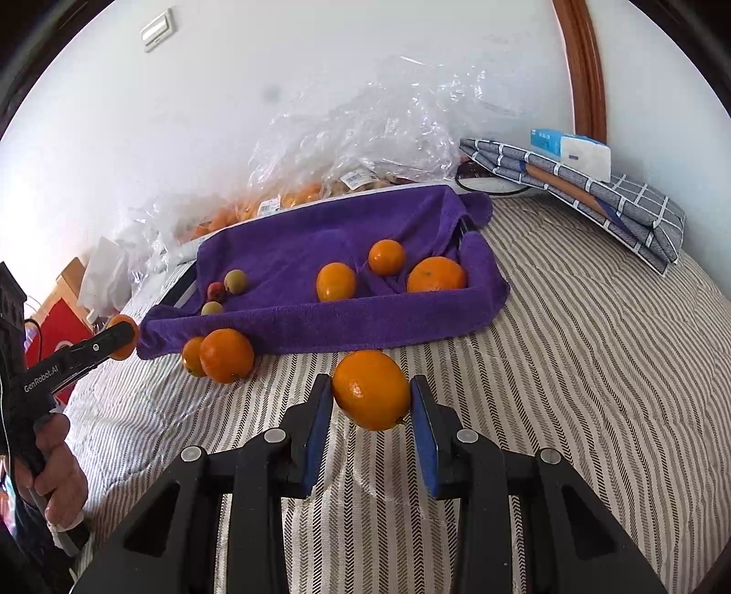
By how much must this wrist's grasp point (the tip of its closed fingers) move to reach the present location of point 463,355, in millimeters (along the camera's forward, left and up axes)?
(41, -57, 8)

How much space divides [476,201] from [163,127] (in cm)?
62.5

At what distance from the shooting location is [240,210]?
1.538 feet

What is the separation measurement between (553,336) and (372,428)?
0.137 m

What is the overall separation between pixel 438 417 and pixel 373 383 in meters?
0.030

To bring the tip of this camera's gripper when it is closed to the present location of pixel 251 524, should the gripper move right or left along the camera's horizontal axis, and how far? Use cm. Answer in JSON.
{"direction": "left", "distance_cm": 2.7}

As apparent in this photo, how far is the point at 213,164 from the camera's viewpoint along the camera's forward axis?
0.452 metres

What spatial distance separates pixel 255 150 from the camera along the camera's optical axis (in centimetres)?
43.8

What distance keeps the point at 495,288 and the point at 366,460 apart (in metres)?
0.136

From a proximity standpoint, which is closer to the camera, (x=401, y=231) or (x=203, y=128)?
(x=401, y=231)

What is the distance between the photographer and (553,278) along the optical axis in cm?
20.1

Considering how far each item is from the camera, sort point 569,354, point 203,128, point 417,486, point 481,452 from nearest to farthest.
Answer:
point 481,452
point 417,486
point 569,354
point 203,128

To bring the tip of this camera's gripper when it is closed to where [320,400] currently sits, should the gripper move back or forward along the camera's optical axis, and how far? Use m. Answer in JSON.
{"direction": "back", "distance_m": 0.030}

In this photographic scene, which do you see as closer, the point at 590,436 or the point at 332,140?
the point at 590,436

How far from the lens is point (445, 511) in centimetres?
10.4

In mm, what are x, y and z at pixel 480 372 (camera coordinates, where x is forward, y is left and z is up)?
(158, -66, -37)

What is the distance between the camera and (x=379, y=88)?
11.82 inches

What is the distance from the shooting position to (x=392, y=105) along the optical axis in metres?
0.344

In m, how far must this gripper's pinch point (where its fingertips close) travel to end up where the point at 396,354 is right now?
0.057

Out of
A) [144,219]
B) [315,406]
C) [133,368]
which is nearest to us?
[315,406]

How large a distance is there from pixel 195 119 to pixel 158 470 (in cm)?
58.8

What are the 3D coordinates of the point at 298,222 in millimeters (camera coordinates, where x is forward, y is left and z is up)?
(351, 96, 117)

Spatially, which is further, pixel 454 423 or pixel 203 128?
pixel 203 128

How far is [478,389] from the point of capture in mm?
151

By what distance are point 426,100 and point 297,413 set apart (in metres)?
0.382

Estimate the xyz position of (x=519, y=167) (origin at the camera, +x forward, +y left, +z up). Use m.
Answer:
(0.280, -0.183, 0.177)

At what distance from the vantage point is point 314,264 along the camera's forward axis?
286mm
